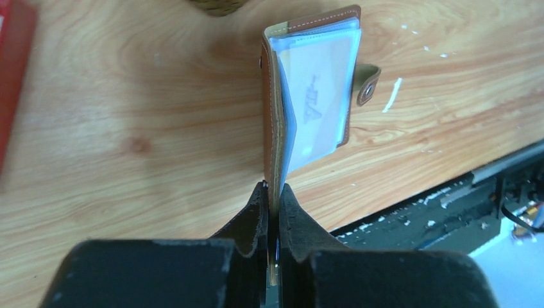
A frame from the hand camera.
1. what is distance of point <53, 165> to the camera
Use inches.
5.8 inches.
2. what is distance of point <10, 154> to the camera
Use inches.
5.4 inches.
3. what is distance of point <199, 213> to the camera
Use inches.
7.5 inches.
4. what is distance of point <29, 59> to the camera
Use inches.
5.2 inches.
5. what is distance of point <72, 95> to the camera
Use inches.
5.6 inches.
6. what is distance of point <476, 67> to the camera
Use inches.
11.3 inches.
